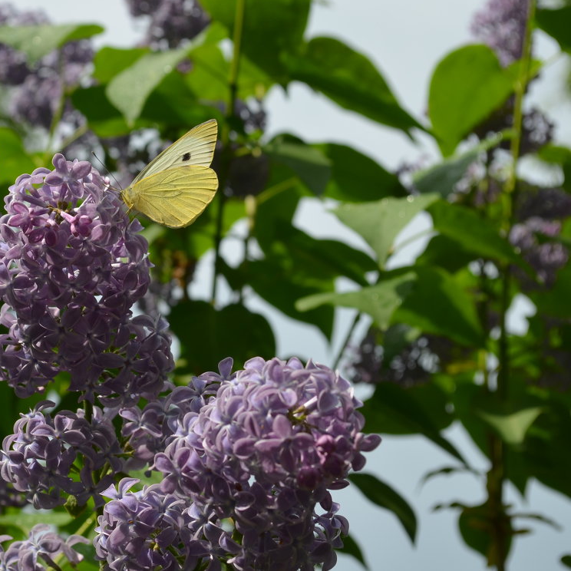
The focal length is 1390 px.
Question: What's the length of the vector from the purple lilac bloom seen at [72, 291] to the yellow butterfly seen at [178, 179] (metres)? Tell me briefly.
Answer: Somewhere around 0.072 m.

Question: please estimate depth for the purple lilac bloom seen at [72, 291]
Use metres. Tell me briefly.
Answer: About 0.354 m from the camera.

Question: How distant is pixel [94, 282] from pixel [299, 381] (metres)? Answer in a sentence.
Answer: My estimate is 0.059 m.

Question: Does the yellow butterfly seen at [178, 179] appear deeper in the image than pixel [299, 381]?
Answer: yes

Question: What's the range from the camera to pixel [246, 453] (metres)? Tell me briefly.
Answer: Roughly 0.323 m from the viewpoint.

Question: Could you tell me how far apart pixel [246, 453] and pixel [27, 360] really are (metres)? Tell me briefly.
Answer: roughly 0.070 m

Question: How far does pixel [27, 360] lie from the point of view of this shot (metres)? Answer in a sentence.
Answer: Its depth is about 0.365 m.

